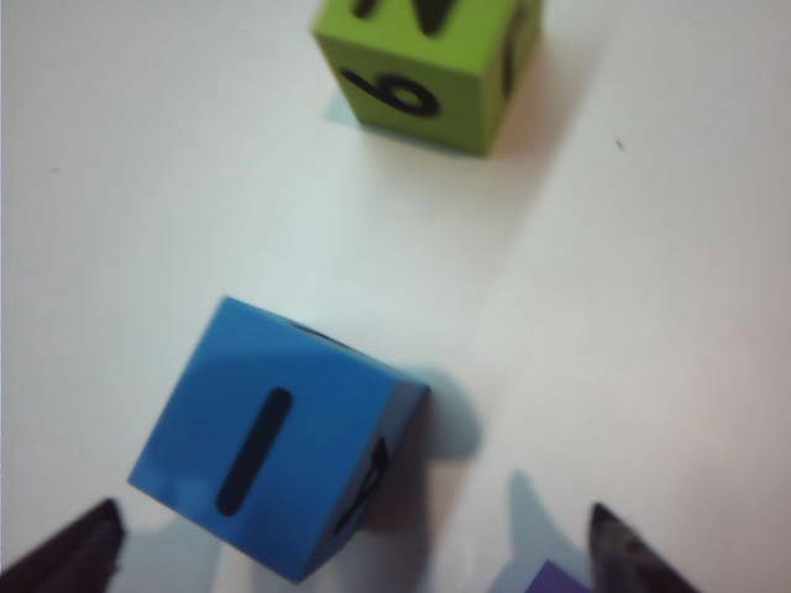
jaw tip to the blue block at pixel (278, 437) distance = 4.1 centimeters
